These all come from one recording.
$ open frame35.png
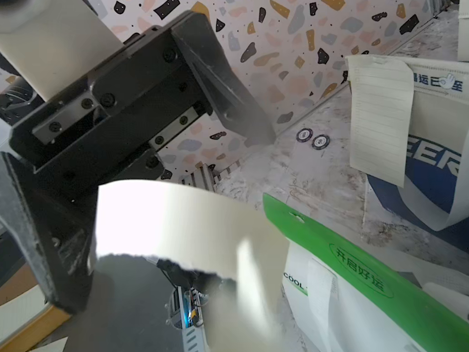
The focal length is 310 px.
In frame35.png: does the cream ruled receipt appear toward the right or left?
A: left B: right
B: right
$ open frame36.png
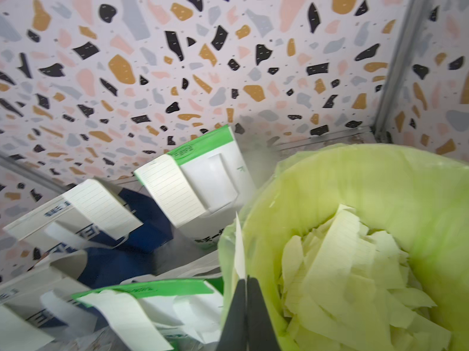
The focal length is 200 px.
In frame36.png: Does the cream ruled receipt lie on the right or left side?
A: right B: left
B: left
